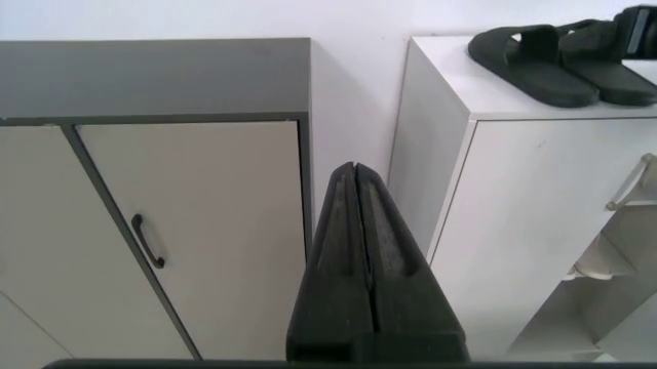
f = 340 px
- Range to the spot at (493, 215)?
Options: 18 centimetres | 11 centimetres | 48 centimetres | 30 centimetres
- 48 centimetres
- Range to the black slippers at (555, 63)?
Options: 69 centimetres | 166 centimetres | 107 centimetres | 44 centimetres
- 44 centimetres
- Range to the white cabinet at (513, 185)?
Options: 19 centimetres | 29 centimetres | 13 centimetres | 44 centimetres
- 44 centimetres
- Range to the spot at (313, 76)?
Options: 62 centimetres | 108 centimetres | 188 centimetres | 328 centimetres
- 62 centimetres
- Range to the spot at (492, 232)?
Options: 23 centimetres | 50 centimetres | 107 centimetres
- 50 centimetres
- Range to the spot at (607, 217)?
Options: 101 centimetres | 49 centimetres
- 49 centimetres
